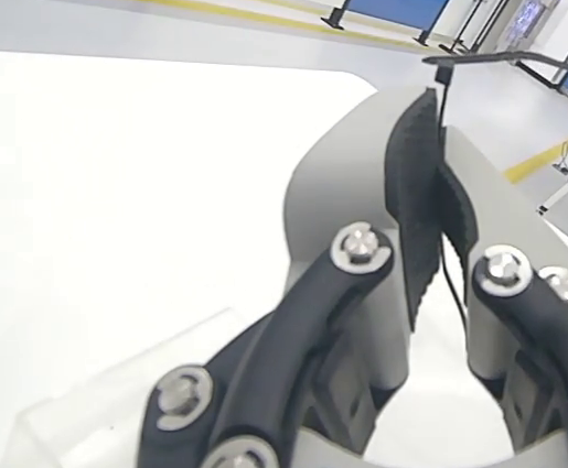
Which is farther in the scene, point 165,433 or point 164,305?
point 164,305

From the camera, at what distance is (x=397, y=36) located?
394.8 cm

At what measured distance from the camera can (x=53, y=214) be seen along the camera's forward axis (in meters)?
0.33

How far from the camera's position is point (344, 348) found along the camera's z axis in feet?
0.30

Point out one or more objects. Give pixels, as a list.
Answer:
- strand (516, 56)

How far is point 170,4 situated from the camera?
251.6 centimetres

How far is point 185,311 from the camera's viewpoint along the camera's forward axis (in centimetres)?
31.3

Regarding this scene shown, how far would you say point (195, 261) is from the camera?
1.122 ft

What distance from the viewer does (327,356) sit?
8.6cm

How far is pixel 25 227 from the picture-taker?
314 mm

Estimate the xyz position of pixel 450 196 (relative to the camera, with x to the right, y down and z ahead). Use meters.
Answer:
(0.034, -0.007, 0.106)

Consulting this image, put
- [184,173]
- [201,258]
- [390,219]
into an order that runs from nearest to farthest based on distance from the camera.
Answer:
[390,219]
[201,258]
[184,173]

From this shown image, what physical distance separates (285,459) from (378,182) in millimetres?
50

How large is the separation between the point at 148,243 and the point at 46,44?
5.613 ft

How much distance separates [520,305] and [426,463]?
0.25 meters

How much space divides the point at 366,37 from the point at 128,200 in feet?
11.77

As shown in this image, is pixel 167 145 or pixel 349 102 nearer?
pixel 167 145

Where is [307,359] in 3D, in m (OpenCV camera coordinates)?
(0.004, 0.018, 0.082)
